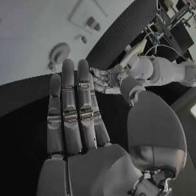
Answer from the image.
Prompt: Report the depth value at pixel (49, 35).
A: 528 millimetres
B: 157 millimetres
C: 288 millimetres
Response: B

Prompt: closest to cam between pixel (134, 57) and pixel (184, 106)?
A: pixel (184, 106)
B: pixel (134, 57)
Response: B

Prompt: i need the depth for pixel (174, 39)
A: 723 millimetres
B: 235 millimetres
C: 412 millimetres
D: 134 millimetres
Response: A

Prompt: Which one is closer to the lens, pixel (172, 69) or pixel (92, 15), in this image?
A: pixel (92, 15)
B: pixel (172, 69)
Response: A

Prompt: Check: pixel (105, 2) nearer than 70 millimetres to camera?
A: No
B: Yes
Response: A

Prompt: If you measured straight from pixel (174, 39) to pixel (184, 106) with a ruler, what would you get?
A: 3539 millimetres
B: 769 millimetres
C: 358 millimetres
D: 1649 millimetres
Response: D

